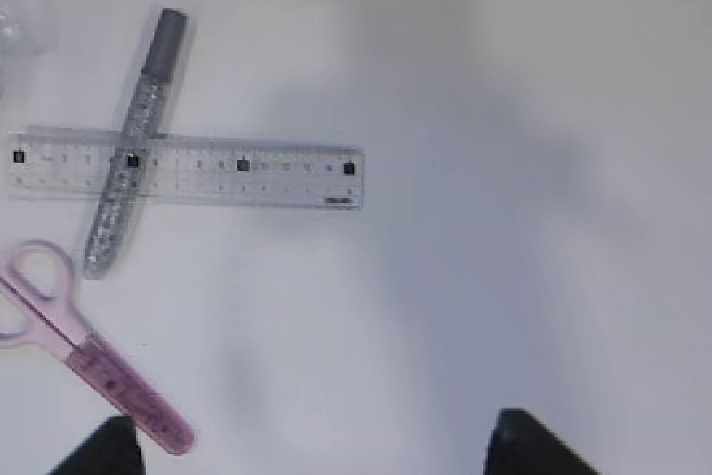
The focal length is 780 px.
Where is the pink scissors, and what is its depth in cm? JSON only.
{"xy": [84, 346], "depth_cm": 36.8}
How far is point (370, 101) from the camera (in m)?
0.372
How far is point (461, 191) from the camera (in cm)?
36.9
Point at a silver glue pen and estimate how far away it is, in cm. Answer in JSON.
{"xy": [132, 141], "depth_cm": 36.4}
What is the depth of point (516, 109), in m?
0.369
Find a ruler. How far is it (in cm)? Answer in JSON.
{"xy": [189, 171], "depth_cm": 36.3}
